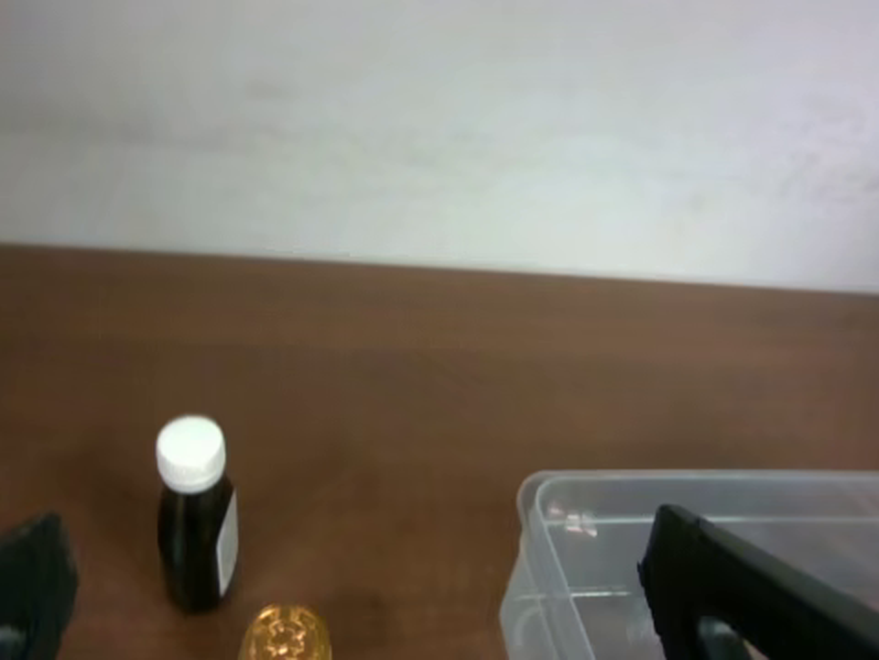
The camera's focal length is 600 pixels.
(1) whats the distance to the dark bottle located at (198, 501) from the gripper fingers
Solution: The distance separating the dark bottle located at (198, 501) from the fingertips is 19.5 cm.
(2) remaining TCP advance to the container located at (852, 523)?
Solution: Looking down the gripper's axis, the fingertips are behind the container located at (852, 523) by 18.0 cm.
(3) Is the gripper more to the left than the container located at (852, 523) is? True or false?
Solution: true
